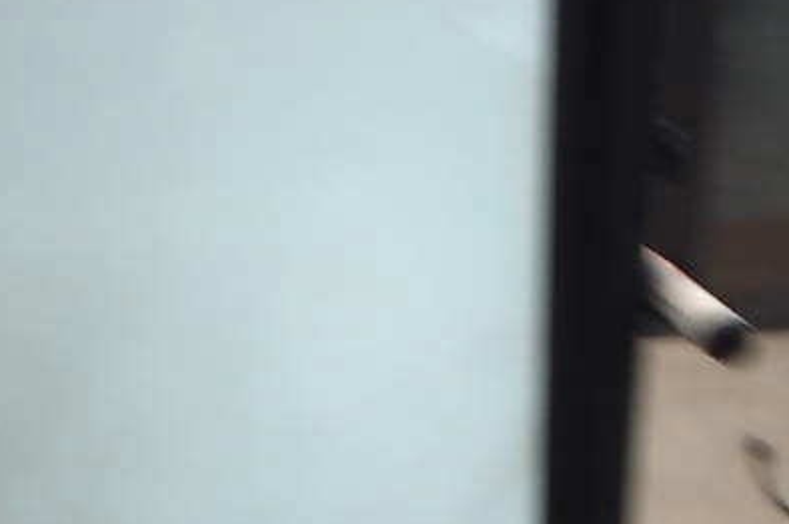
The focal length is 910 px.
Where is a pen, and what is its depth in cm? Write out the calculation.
Pixel: (689, 307)
Edge pixels: (673, 326), (704, 287)
Size in pixels = √((704 − 673)² + (326 − 287)²) = 50 px
Real size ≈ 1.6 cm
Distance = focal length × real size / size in pixels = 910 × 1.6 / 50 = 29.1 cm
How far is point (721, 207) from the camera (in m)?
1.95
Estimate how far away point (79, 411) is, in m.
0.36
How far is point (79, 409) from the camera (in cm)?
35.5
